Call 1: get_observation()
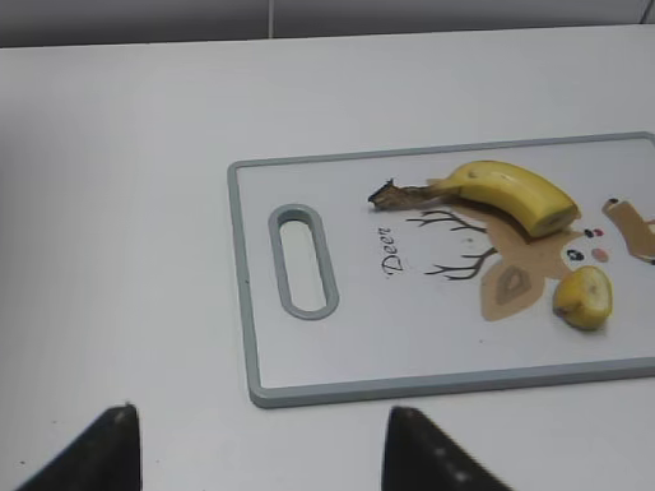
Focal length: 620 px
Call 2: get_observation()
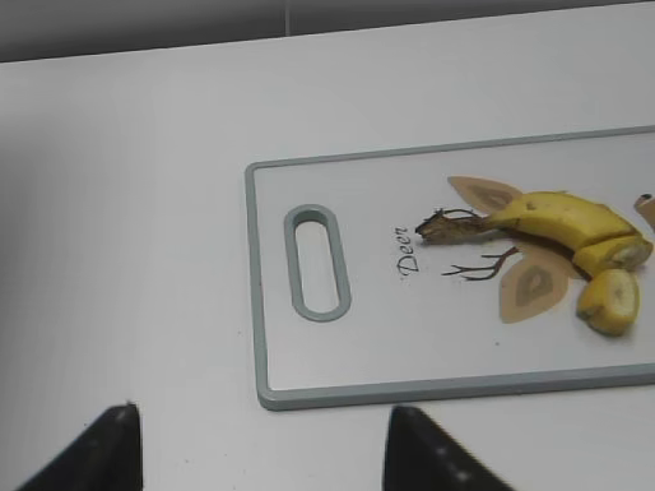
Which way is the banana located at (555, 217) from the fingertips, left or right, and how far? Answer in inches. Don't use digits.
eight inches to the right
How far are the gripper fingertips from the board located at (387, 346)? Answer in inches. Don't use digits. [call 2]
eleven inches
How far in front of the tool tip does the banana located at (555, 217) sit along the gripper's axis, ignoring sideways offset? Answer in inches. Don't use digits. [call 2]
twelve inches
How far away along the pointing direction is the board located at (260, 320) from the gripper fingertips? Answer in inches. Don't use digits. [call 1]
eleven inches
